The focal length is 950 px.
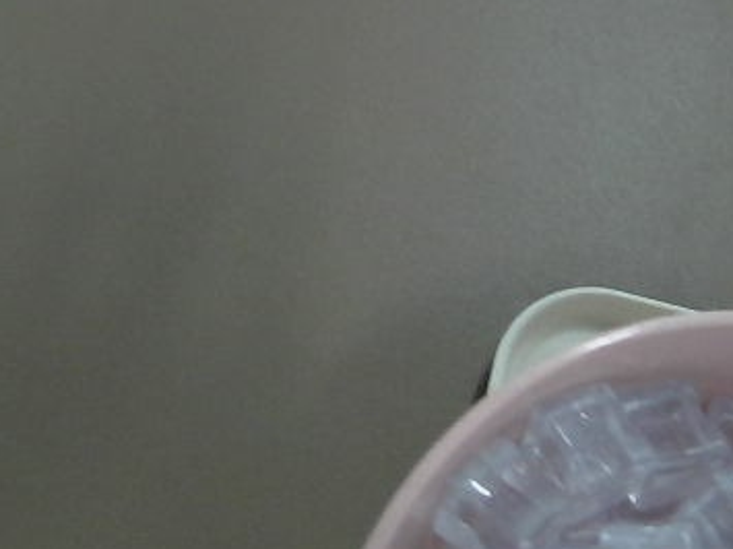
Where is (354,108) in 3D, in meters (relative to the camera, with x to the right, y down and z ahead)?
(-0.005, -0.061, 0.350)

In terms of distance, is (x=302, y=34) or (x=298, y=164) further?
(x=302, y=34)

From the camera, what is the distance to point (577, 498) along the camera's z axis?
0.711ft

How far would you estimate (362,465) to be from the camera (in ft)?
0.978

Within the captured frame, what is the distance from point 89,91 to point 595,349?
0.217 metres

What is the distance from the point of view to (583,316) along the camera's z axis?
0.314 metres

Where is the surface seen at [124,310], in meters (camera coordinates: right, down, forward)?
(-0.078, 0.012, 0.315)

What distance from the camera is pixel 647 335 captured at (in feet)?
0.715

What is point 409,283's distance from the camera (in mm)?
323

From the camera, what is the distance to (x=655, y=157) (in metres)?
0.348

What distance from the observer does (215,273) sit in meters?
0.321

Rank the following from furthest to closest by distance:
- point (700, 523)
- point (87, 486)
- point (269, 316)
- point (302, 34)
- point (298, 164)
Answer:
point (302, 34) → point (298, 164) → point (269, 316) → point (87, 486) → point (700, 523)

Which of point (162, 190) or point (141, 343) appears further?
point (162, 190)

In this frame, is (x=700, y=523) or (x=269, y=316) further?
(x=269, y=316)

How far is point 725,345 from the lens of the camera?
224 millimetres

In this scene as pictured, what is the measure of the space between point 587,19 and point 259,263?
0.538 feet

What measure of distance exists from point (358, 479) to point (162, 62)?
169mm

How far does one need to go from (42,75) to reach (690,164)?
0.239m

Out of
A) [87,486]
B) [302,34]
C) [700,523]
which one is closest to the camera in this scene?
[700,523]

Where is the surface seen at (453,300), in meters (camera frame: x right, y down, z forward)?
(0.029, 0.009, 0.321)

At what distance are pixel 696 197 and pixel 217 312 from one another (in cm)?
17.6

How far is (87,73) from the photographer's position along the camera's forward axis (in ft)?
1.148

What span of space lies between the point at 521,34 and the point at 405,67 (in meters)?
0.049
